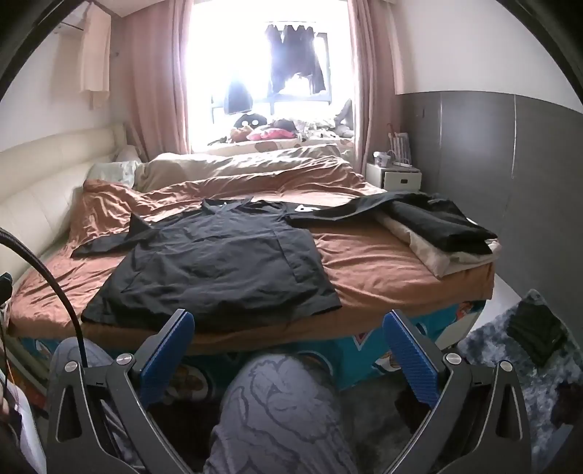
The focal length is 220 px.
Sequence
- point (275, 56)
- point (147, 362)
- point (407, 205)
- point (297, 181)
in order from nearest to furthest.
point (147, 362) < point (407, 205) < point (297, 181) < point (275, 56)

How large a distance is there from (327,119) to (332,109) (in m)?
0.298

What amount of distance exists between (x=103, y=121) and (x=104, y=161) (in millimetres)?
521

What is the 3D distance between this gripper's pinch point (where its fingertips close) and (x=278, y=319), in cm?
16.4

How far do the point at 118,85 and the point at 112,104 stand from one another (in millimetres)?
175

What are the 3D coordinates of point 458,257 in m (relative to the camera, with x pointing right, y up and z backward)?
(0.299, -0.026, -0.326)

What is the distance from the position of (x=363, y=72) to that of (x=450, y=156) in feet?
3.570

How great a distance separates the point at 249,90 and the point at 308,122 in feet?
2.350

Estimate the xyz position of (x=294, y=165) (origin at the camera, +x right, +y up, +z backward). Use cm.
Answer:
(4.0, 42.3, -122.3)

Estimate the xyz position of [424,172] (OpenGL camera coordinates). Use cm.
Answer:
(122.9, 62.7, -174.9)

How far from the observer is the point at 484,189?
114.3 centimetres

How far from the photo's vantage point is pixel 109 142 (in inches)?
53.84

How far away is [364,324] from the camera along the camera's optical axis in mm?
317

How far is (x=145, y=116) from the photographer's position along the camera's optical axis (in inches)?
57.99

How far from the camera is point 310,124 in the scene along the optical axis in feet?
6.719

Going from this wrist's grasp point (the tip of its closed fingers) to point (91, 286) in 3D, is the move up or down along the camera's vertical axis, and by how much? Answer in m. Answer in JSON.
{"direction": "down", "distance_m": 0.057}

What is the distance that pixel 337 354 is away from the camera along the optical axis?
13.84 inches

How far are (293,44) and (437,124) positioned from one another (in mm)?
1615

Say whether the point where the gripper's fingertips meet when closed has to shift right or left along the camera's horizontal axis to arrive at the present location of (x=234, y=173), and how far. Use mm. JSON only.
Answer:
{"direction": "left", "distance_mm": 282}

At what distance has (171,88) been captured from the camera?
1.413m

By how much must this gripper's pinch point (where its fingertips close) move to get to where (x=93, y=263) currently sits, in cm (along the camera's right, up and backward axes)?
(-50.1, -1.7, -31.8)

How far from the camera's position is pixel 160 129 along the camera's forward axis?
1.585 m

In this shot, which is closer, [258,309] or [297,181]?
[258,309]

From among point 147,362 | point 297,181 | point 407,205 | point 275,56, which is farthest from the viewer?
point 275,56

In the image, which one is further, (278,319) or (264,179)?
(264,179)

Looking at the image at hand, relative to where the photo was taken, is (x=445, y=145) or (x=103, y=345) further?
(x=445, y=145)

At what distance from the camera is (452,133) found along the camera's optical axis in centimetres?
131.6
